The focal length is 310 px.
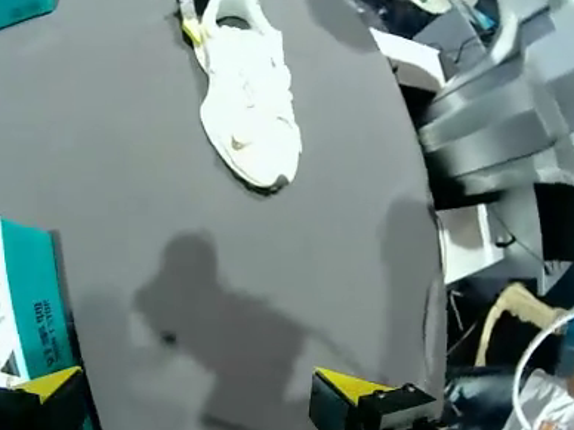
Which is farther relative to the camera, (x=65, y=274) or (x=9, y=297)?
(x=65, y=274)

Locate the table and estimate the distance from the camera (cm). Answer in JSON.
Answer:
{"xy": [135, 115], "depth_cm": 37.0}

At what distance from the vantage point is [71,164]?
1.072ft

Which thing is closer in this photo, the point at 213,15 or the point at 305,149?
the point at 213,15

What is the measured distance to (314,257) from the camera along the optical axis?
43.4 centimetres

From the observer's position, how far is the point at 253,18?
0.38 meters

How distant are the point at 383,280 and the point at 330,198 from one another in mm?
154

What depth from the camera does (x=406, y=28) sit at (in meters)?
1.84

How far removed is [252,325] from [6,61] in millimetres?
560

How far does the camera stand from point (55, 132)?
12.71 inches

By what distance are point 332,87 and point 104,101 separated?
1.168 ft

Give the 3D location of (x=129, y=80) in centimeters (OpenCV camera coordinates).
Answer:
(-20.7, -20.0, 37.4)

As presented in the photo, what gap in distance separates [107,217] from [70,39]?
31.0cm

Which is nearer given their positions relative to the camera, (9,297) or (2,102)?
(9,297)

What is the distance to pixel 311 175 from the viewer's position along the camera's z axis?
0.45 metres

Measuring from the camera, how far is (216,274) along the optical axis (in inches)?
14.88

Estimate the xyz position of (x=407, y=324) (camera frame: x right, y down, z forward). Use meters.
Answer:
(0.215, 0.174, 0.487)

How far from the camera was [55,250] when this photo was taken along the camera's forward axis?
0.992 feet
